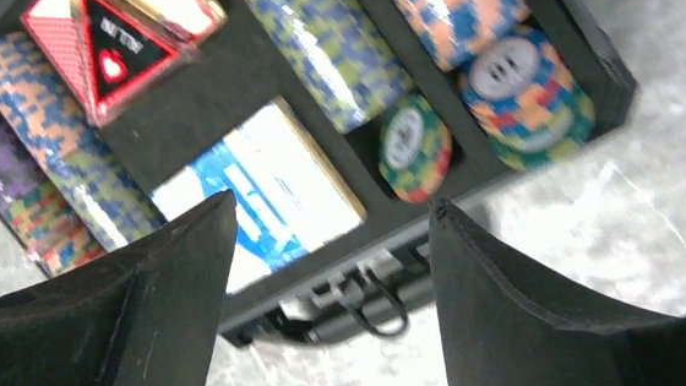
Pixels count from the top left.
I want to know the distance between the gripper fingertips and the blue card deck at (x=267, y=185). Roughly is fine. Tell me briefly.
Close to 10 centimetres.

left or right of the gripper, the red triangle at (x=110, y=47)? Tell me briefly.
Should be left.

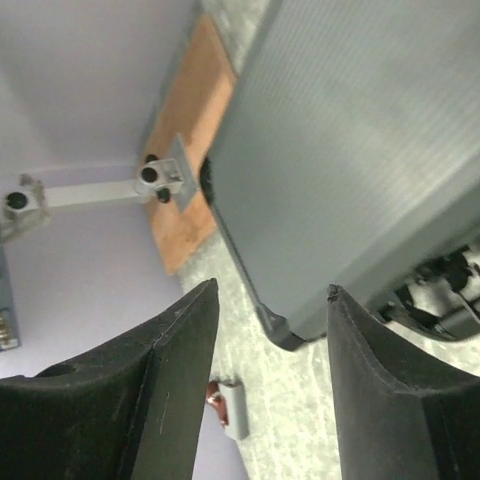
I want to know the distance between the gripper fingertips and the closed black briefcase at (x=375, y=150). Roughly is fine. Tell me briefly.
Close to 13 centimetres.

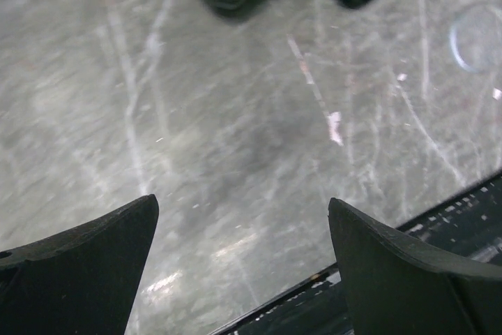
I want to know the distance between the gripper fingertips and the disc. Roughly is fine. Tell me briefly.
Close to 30 centimetres.

